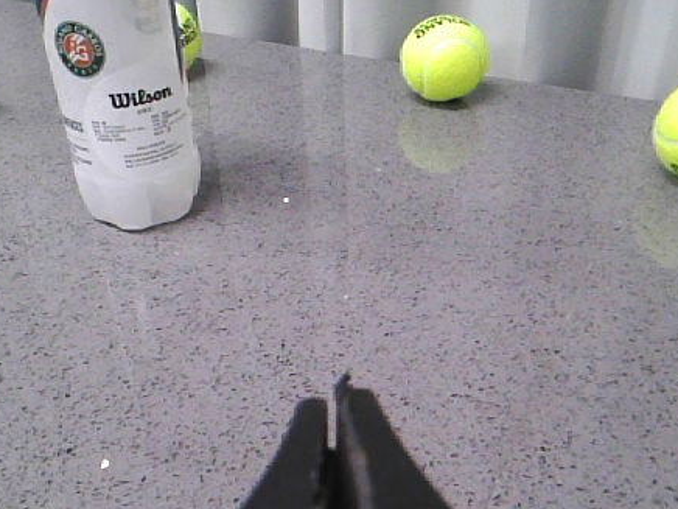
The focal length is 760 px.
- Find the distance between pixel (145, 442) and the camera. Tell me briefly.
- The camera is separated from pixel (145, 442) by 12.8 in.
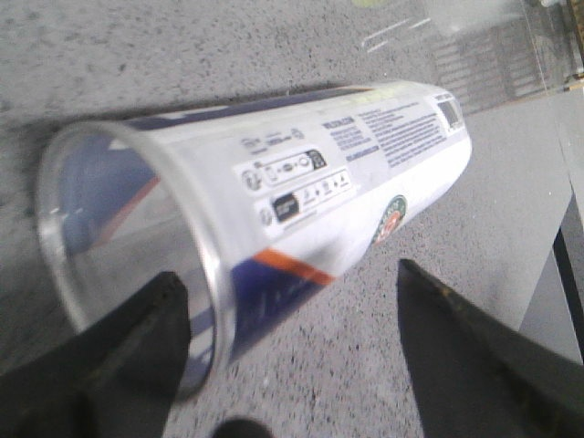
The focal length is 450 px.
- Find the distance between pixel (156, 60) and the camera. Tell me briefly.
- The camera is separated from pixel (156, 60) by 7.2 in.
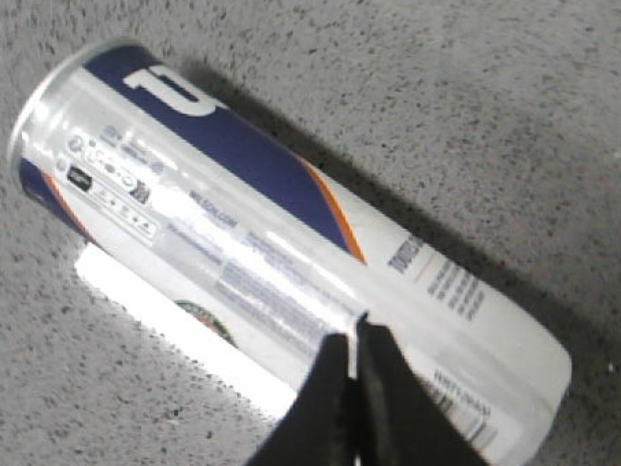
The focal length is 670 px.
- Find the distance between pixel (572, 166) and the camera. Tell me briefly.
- The camera is separated from pixel (572, 166) by 11.4 in.
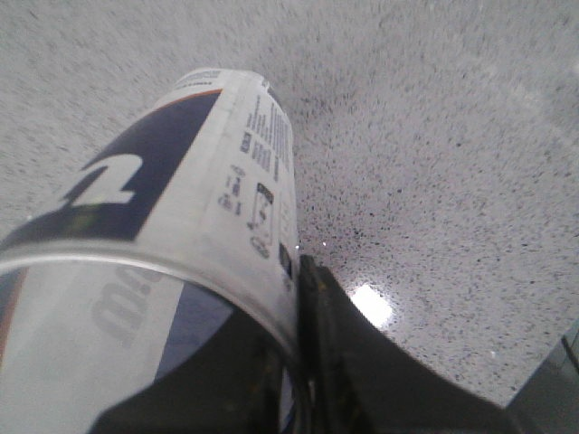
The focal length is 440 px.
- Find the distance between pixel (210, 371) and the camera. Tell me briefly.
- The camera is separated from pixel (210, 371) by 2.8 in.
